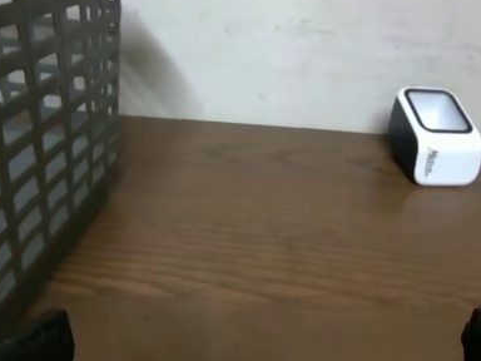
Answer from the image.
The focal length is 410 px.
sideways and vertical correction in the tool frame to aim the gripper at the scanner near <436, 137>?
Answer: 197 millimetres right; 80 millimetres down
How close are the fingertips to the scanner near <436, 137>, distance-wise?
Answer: 431 millimetres
